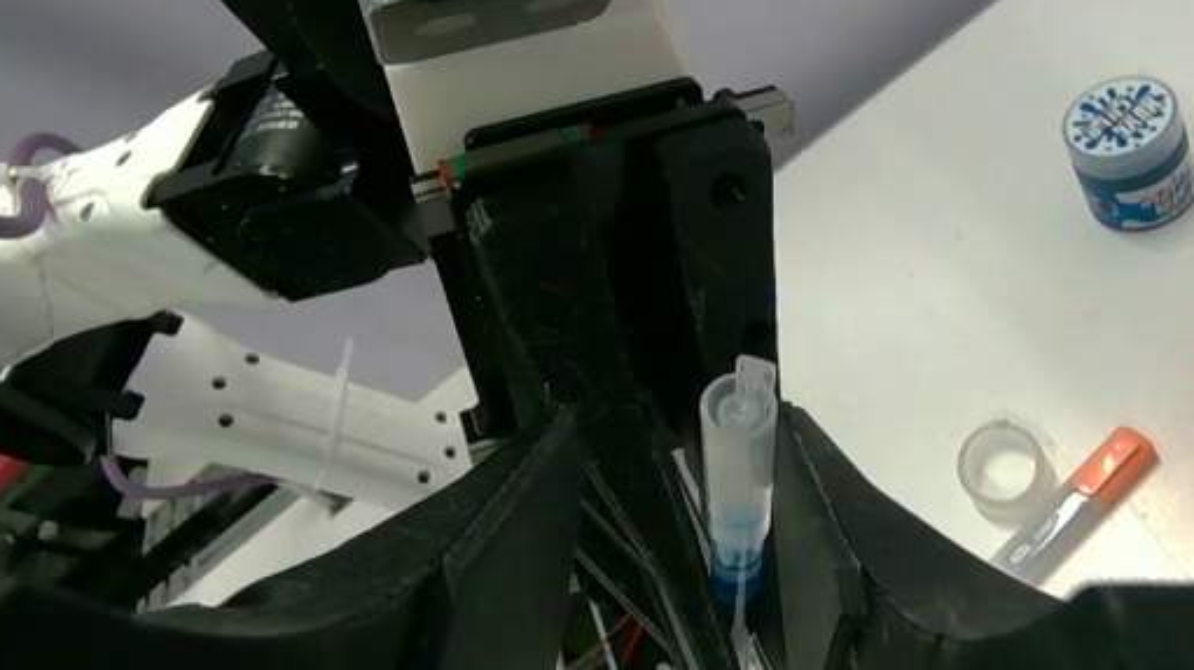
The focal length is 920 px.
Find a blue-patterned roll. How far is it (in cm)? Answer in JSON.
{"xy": [1129, 152], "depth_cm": 51.2}
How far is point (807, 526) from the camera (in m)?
0.10
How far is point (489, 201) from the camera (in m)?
0.17
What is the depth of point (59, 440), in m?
0.41
